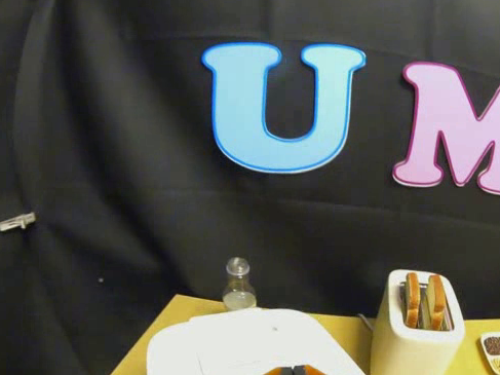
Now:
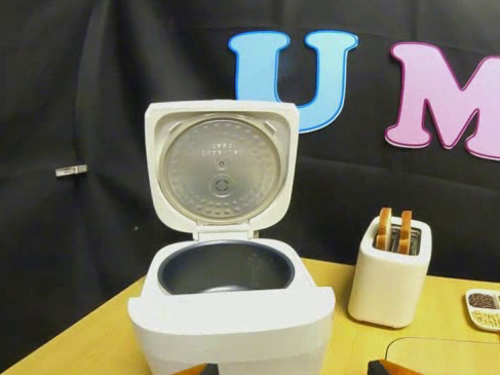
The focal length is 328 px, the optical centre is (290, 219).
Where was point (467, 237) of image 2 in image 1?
[468, 271]
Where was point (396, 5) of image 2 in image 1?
[409, 16]
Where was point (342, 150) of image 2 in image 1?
[343, 191]
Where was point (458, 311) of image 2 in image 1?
[476, 360]
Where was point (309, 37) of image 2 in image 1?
[306, 52]
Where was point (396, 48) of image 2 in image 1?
[410, 70]
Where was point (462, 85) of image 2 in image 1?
[479, 115]
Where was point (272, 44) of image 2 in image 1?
[259, 60]
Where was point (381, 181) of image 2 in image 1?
[385, 223]
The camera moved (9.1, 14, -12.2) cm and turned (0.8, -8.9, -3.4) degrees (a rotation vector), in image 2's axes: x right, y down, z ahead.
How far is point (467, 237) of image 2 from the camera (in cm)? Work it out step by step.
Same point in image 1: (468, 271)
Lens distortion: too large to triangulate
Estimated depth ≈ 72.4 cm
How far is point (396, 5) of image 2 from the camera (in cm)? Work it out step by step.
Same point in image 1: (409, 16)
Lens distortion: too large to triangulate
Estimated depth ≈ 60.2 cm
